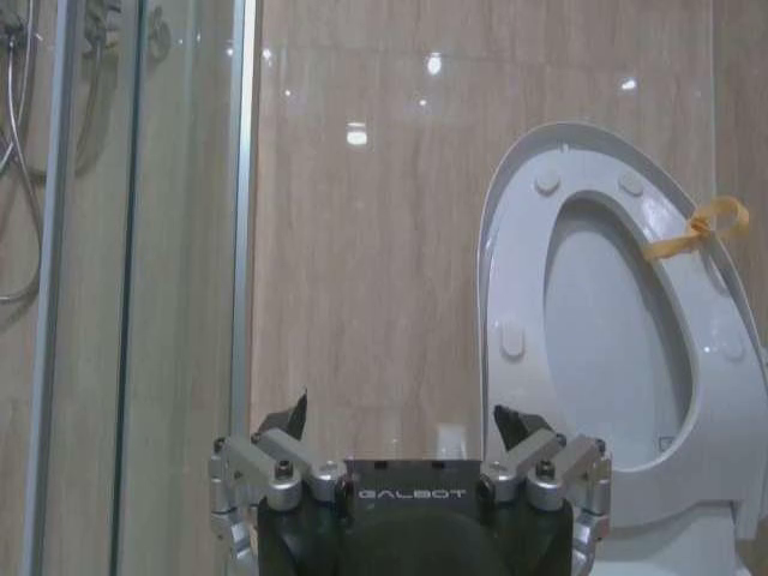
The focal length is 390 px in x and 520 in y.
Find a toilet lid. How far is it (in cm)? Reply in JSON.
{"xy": [633, 353], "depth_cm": 55.9}
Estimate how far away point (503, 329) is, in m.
0.493
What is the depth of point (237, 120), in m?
0.754
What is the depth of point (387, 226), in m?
0.798
